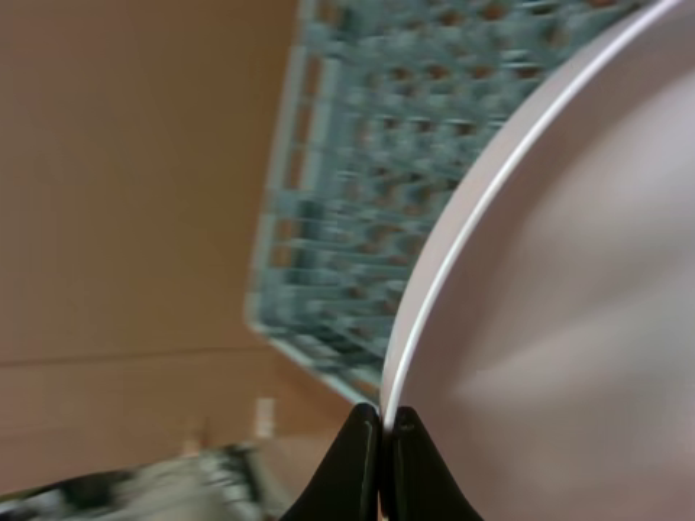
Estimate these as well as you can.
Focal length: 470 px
Between point <416, 194> and point <613, 291>, the one lying at greater depth is point <416, 194>.
Of the pair point <287, 188> and point <681, 112>, the one farther out is point <287, 188>.
The camera sees point <526, 64> at a depth of 0.40 meters.
The distance from the camera to point <582, 154> comes out to 0.10 meters.
The segment joining point <287, 188> and point <526, 64> has a length of 0.29 meters.
